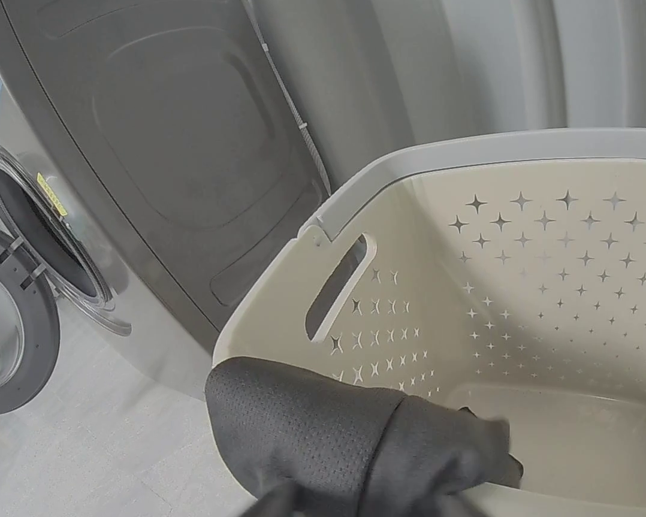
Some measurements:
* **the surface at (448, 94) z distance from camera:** 60.1 centimeters
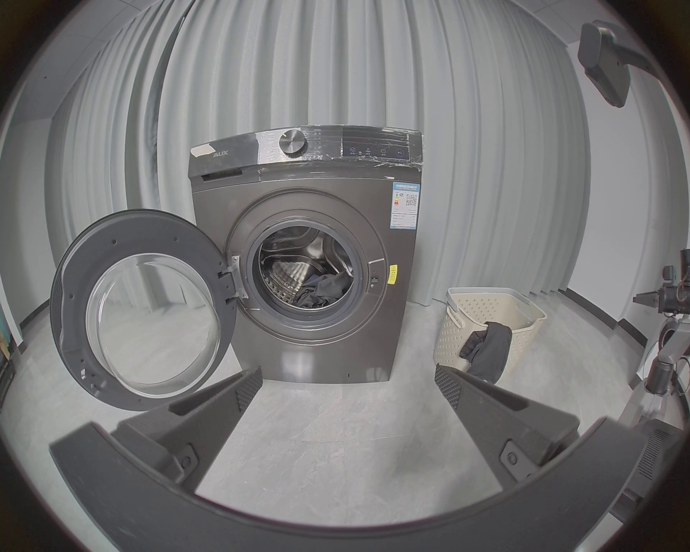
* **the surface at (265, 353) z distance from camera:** 60.6 centimeters
